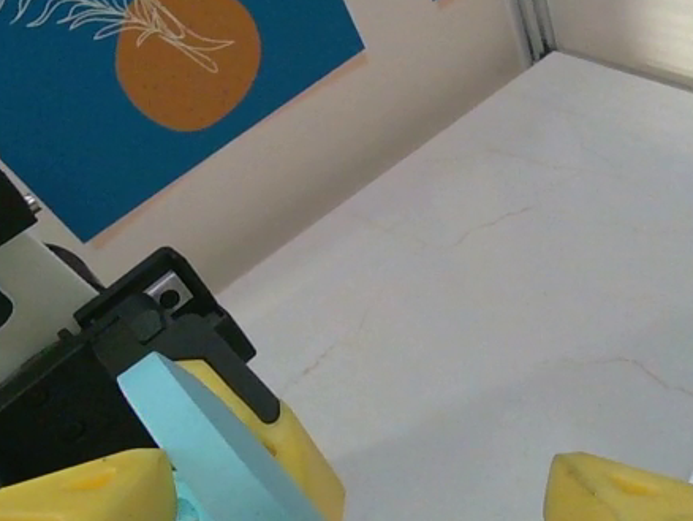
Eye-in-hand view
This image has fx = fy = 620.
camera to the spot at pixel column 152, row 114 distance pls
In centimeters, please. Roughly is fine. approx. 69 cm
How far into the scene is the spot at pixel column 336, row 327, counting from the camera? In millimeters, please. approx. 649 mm
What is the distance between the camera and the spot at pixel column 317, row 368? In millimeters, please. approx. 621 mm
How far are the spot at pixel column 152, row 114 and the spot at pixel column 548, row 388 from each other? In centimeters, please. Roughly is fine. approx. 50 cm
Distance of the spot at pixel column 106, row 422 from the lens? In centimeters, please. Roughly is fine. approx. 16 cm
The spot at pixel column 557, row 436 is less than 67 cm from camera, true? yes
